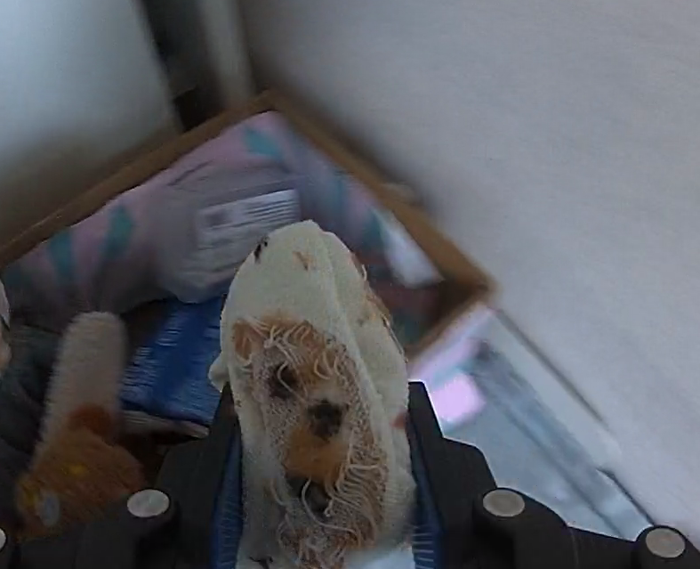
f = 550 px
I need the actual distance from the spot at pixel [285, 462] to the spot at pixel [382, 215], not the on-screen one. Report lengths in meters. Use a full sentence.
From the spot at pixel [285, 462] to the spot at pixel [382, 215] it is 0.148 meters.
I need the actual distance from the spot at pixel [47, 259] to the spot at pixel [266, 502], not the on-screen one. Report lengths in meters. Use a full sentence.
From the spot at pixel [47, 259] to the spot at pixel [266, 502] it is 0.197 meters.
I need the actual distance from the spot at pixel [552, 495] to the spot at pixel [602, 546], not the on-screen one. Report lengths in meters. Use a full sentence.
From the spot at pixel [552, 495] to the spot at pixel [602, 546] it is 0.223 meters.
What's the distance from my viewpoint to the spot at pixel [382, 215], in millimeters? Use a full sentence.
The spot at pixel [382, 215] lies at roughly 225 millimeters from the camera.
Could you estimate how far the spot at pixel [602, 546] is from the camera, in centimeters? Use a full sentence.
The camera sees the spot at pixel [602, 546] at a depth of 6.9 centimeters.
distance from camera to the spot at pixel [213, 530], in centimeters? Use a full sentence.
The spot at pixel [213, 530] lies at roughly 7.2 centimeters from the camera.
